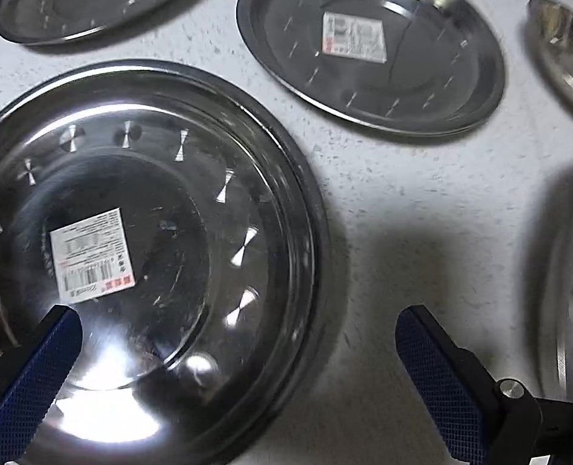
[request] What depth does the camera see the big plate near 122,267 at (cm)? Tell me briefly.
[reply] I'd say 16.1 cm.
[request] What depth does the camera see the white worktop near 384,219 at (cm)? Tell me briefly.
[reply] I'd say 17.8 cm.
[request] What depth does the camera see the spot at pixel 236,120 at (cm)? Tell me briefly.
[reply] I'd say 17.2 cm.
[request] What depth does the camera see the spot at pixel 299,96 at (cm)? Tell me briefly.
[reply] I'd say 18.5 cm.
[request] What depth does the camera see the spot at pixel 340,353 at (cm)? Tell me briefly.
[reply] I'd say 15.8 cm.
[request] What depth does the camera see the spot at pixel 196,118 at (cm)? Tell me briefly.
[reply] I'd say 17.5 cm.
